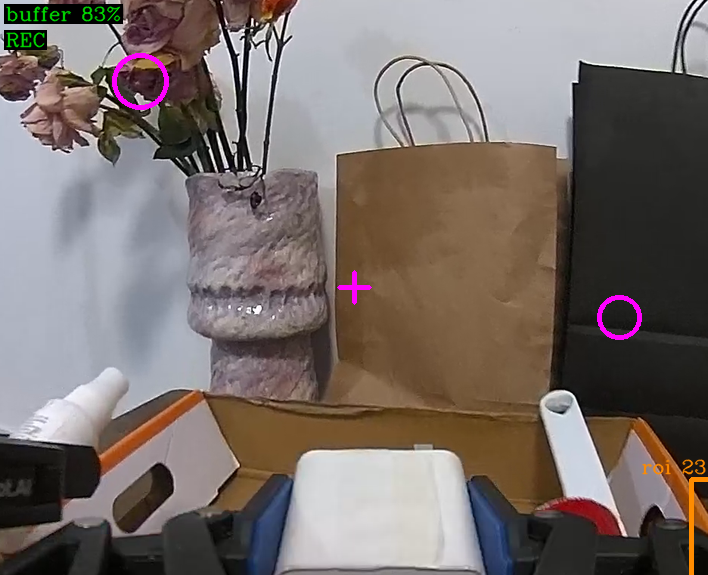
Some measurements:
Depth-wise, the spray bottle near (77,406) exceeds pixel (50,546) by 11.7 centimetres.
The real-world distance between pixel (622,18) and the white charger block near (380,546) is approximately 51.8 centimetres.
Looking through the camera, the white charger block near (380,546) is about 10.0 centimetres away.
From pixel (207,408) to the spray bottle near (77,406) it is 22.6 centimetres.
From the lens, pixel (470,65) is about 50.0 centimetres away.
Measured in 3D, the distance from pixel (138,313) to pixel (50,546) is 65.6 centimetres.
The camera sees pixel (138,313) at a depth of 69.0 centimetres.
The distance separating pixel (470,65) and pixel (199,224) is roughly 29.1 centimetres.
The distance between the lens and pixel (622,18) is 44.0 centimetres.
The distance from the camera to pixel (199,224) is 48.1 centimetres.
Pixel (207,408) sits 41.2 centimetres from the camera.
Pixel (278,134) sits 58.1 centimetres from the camera.
